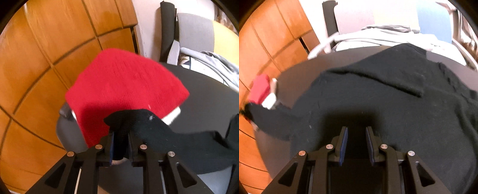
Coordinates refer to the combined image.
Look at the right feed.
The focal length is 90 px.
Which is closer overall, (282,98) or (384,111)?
(384,111)

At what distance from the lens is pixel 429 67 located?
0.578ft

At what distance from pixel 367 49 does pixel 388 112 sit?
264 millimetres

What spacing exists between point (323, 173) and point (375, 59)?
0.254 metres

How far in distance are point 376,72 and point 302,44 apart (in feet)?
3.757

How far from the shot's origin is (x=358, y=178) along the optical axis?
10.0 centimetres

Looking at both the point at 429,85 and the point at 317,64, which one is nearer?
the point at 429,85

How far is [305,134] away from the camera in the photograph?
160 mm

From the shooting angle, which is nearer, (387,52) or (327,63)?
(387,52)

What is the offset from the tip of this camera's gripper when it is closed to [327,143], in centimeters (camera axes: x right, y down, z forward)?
(-5.1, 3.1, 1.2)

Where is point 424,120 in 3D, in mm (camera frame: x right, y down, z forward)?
(112, 27, 122)

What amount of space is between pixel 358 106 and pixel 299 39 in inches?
47.33

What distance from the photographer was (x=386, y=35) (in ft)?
1.509

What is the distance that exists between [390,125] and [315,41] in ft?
4.659

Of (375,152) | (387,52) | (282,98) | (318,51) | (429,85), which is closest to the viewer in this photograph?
(375,152)

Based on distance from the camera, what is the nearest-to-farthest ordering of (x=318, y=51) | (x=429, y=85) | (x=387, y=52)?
(x=429, y=85) → (x=387, y=52) → (x=318, y=51)

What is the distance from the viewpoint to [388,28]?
0.482 m

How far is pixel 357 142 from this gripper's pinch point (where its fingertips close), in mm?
23

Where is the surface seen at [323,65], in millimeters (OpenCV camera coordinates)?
(-129, -149, 317)

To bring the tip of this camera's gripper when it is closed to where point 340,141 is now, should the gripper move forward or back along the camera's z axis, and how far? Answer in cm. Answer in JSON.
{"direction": "back", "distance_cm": 4.6}

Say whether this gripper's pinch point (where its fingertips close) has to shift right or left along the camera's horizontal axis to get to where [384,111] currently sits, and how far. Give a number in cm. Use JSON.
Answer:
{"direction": "right", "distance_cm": 4.5}

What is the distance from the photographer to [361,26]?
60.2 cm

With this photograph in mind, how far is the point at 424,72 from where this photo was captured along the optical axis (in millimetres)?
170

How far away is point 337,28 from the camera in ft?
2.334

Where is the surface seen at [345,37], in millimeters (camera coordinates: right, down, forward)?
(-91, -533, 595)

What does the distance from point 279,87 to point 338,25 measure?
0.770 metres

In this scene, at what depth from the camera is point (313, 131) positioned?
0.159m
